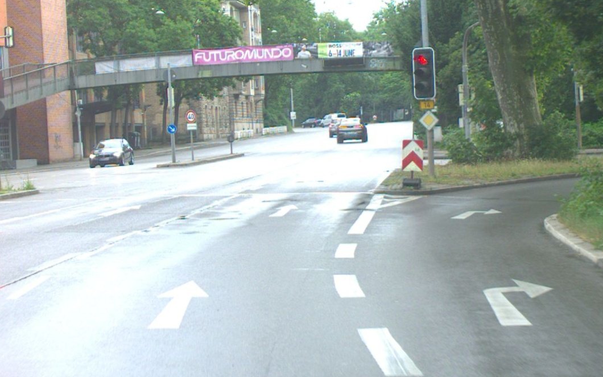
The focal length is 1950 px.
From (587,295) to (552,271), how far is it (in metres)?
3.58

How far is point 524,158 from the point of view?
64050 mm

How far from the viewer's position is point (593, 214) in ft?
94.7

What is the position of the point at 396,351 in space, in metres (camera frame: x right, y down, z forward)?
(0.67, 1.15, 13.95)

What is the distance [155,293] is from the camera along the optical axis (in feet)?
62.0

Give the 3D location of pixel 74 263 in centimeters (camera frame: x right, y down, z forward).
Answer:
(-274, 90, 2341)

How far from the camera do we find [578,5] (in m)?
31.5

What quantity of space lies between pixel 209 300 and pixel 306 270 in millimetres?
3941

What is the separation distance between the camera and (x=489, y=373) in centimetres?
1257

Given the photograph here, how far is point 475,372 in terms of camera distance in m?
12.6

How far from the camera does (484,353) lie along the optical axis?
13.6 meters

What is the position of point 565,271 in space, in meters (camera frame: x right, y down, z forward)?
(2.94, 0.92, 21.82)

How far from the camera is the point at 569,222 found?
32.1m

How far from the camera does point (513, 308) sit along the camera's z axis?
56.5ft
